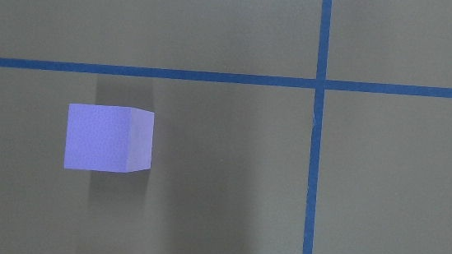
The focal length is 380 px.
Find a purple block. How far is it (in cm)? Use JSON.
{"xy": [109, 137], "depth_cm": 35.0}
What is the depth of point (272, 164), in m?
0.402
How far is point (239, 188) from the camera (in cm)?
40.3
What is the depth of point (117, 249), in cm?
40.8
